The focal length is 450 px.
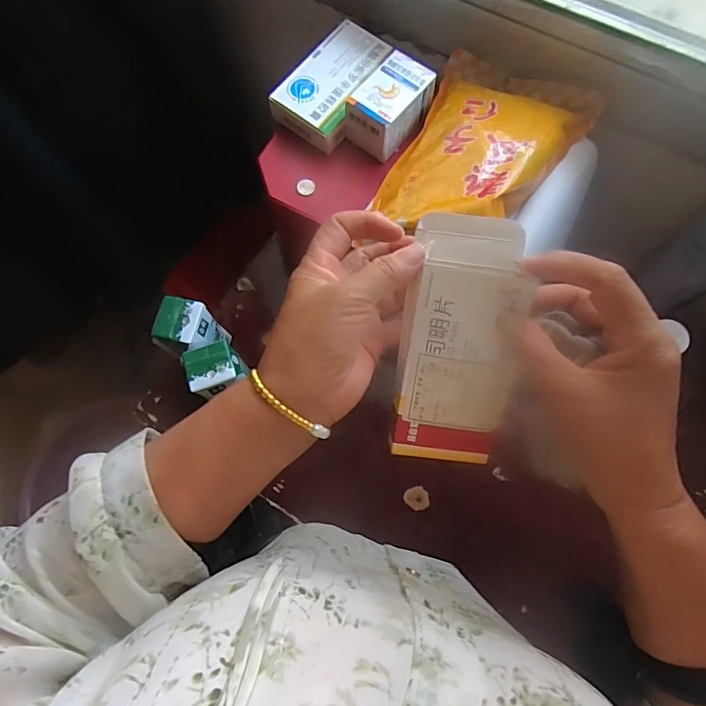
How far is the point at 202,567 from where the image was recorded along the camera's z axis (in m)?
0.28

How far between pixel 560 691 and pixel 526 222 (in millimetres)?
364

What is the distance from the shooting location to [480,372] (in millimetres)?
280

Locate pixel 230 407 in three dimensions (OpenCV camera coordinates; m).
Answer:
(-0.065, 0.029, 0.242)

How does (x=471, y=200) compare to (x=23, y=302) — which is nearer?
(x=471, y=200)

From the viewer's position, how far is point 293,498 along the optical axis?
50.2 centimetres

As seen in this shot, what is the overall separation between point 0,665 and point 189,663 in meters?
0.08

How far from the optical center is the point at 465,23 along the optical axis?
16.99 inches

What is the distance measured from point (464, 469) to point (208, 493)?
1.089 ft

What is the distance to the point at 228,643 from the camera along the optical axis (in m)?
0.20

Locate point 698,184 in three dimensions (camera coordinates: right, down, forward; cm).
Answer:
(34.0, -16.6, 44.7)

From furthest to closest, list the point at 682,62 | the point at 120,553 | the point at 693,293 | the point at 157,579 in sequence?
1. the point at 693,293
2. the point at 682,62
3. the point at 157,579
4. the point at 120,553

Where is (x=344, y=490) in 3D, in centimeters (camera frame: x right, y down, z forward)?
(-0.9, 15.2, 50.4)

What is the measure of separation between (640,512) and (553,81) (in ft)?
1.32

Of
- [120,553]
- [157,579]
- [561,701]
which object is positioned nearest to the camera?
[561,701]

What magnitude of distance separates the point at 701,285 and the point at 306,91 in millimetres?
444

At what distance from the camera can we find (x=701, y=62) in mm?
363

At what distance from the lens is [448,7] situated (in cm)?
42.8

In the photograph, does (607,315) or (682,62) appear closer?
(607,315)

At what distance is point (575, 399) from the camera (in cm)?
23.0

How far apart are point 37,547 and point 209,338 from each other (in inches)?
10.53

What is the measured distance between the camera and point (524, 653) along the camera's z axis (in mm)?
239
